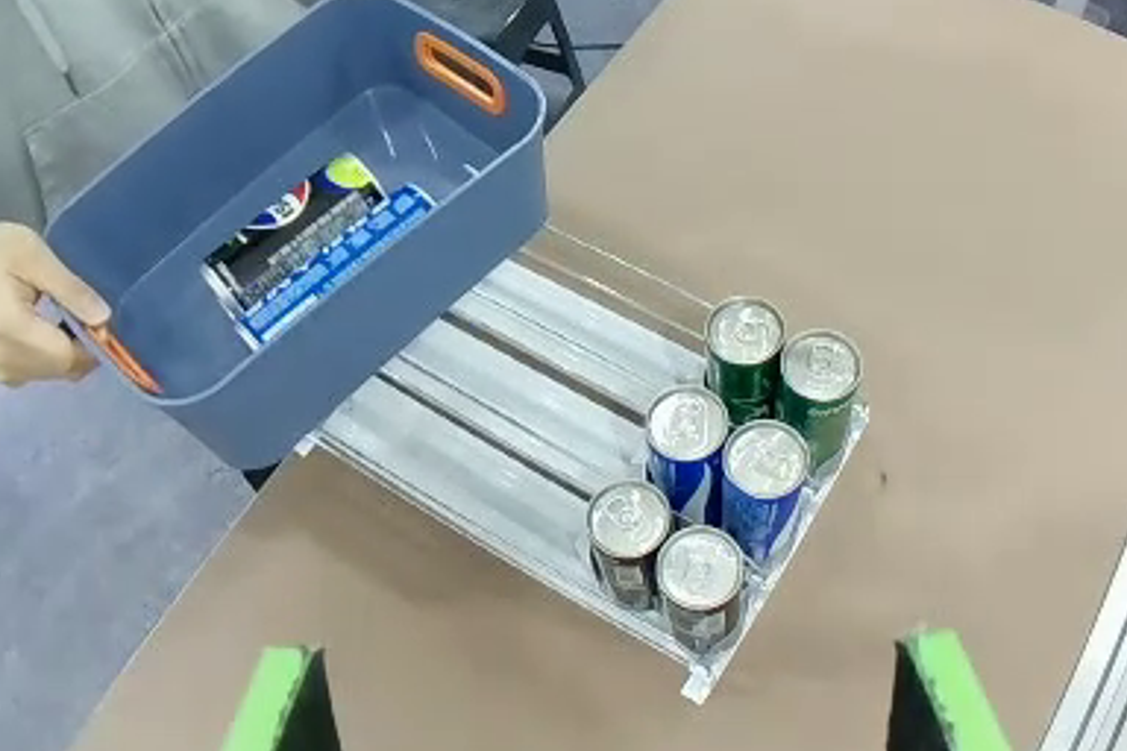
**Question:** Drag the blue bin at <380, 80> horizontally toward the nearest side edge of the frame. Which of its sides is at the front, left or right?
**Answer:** left

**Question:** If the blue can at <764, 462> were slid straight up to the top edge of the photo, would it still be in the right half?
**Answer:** yes

